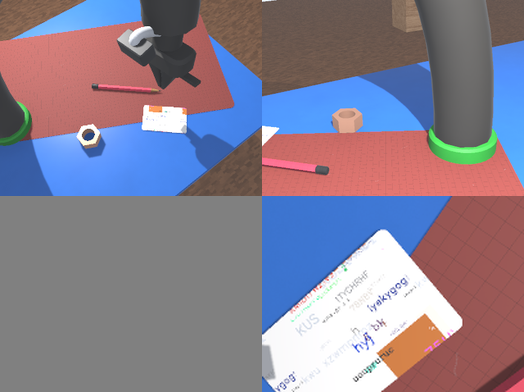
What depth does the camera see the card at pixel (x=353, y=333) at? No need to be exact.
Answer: 205 mm
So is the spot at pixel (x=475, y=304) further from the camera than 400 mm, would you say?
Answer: Nope
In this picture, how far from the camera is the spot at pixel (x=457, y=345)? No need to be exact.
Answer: 202 mm
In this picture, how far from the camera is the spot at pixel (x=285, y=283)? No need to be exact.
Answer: 208 mm
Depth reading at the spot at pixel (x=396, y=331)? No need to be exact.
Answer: 204 mm
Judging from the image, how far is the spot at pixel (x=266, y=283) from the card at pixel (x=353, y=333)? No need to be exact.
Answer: 46 mm
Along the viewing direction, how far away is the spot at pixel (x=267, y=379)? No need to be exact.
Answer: 210 mm
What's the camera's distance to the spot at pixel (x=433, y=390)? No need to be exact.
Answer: 204 mm
